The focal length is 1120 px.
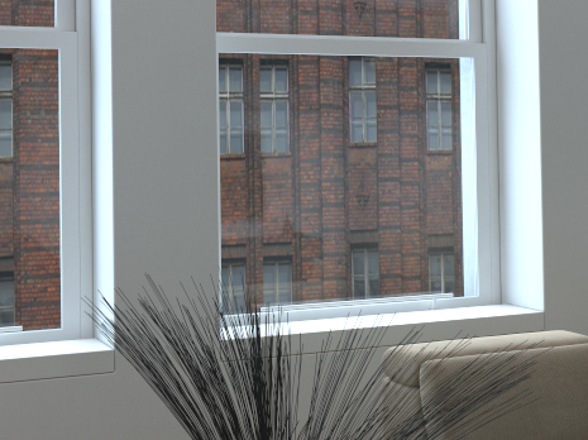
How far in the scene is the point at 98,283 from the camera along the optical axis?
4289 millimetres

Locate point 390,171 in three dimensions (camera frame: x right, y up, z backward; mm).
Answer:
(416, 212, -4841)

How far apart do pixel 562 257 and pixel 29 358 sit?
225 centimetres

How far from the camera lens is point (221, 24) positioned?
14.9 ft

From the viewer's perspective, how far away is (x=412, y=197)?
16.1 feet

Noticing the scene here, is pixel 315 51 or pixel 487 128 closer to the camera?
pixel 315 51

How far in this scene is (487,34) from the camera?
499 centimetres

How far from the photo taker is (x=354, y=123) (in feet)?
15.6

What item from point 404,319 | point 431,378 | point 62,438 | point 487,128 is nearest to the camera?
point 431,378

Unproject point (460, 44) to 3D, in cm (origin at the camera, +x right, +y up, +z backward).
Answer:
(74, 78, -494)

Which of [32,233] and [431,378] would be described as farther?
[32,233]

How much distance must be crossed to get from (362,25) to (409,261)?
1.04 m

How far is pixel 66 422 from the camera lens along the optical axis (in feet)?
13.2

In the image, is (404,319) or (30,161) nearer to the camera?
(30,161)

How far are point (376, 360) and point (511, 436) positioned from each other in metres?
0.95

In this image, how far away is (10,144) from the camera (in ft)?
13.8

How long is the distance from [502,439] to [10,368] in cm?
168

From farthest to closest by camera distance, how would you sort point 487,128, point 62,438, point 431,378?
point 487,128
point 62,438
point 431,378

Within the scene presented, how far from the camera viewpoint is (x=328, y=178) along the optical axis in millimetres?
4729

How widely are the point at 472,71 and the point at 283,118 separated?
94 centimetres

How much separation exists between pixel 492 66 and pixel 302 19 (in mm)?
931

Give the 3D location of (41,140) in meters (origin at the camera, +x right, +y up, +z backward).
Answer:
(-0.96, 0.30, -4.26)

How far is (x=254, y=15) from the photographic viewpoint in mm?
4604
